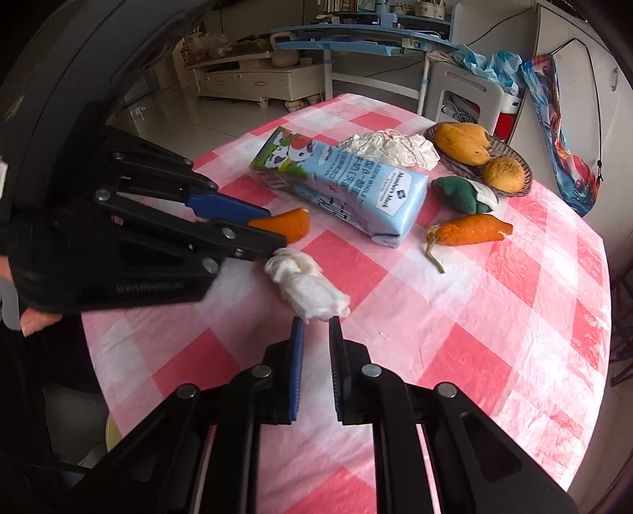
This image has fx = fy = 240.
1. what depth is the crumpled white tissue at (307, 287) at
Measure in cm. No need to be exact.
12
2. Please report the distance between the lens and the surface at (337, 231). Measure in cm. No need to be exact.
18
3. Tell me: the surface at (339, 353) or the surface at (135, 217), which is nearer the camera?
surface at (135, 217)
